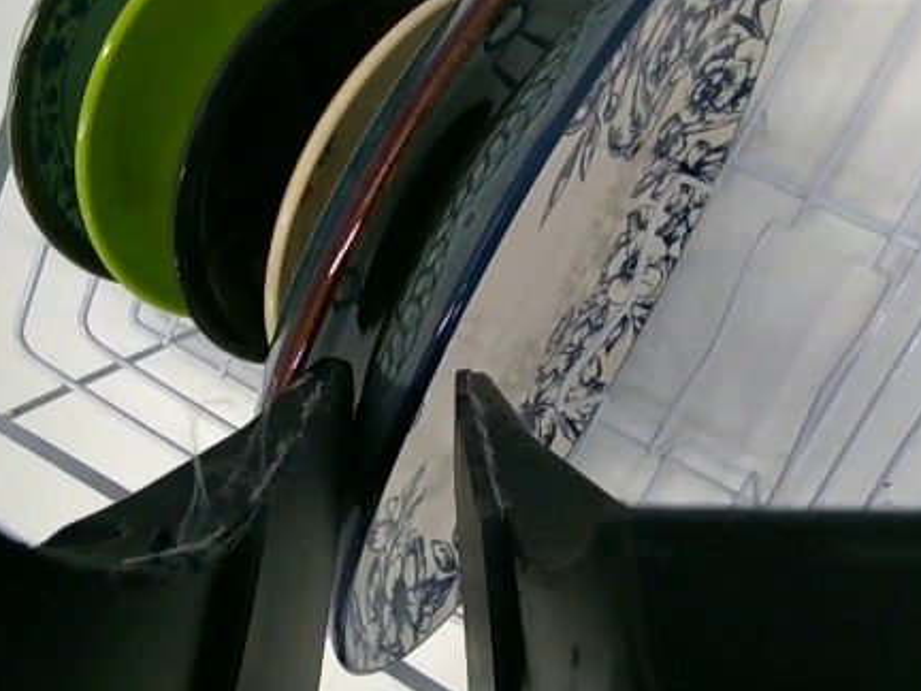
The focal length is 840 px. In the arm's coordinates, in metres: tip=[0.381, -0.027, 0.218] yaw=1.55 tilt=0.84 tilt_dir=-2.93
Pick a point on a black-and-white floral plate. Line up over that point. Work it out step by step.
Black-and-white floral plate: pixel (676, 28)
Where the gripper would land: (398, 385)
Error right in the image ≈ 0.047 m
Error up in the image ≈ 0.078 m
Image right, in the arm's axes = (cos(yaw), sin(yaw)) = (cos(1.55), sin(1.55)) = (0.021, 1.000)
Image up, in the arm's axes = (-sin(yaw), cos(yaw)) = (-1.000, 0.021)
Move = error right · image right + error up · image up = 0.047 · (0.021, 1.000) + 0.078 · (-1.000, 0.021) = (-0.077, 0.049) m
New position = tip + move = (0.381, -0.027) + (-0.077, 0.049) = (0.304, 0.022) m
Distance to move = √((-0.077)² + 0.049²) = 0.091 m
Lined up to begin with (within 0.02 m)? 0.091 ≥ 0.02, so no
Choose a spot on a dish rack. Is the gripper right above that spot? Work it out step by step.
Dish rack: pixel (881, 331)
Where the gripper would land: (398, 385)
Error right in the image ≈ 0.127 m
Error up in the image ≈ -0.007 m, ignoring height (the point only appears above the landing spot because of the viewpoint)
Image right, in the arm's axes = (cos(yaw), sin(yaw)) = (cos(1.55), sin(1.55)) = (0.021, 1.000)
Image up, in the arm's axes = (-sin(yaw), cos(yaw)) = (-1.000, 0.021)
Move = error right · image right + error up · image up = 0.127 · (0.021, 1.000) + (-0.007) · (-1.000, 0.021) = (0.010, 0.127) m
New position = tip + move = (0.381, -0.027) + (0.010, 0.127) = (0.391, 0.100) m
Distance to move = √(0.010² + 0.127²) = 0.127 m
Lined up (within 0.02 m)? 0.127 ≥ 0.02, so no
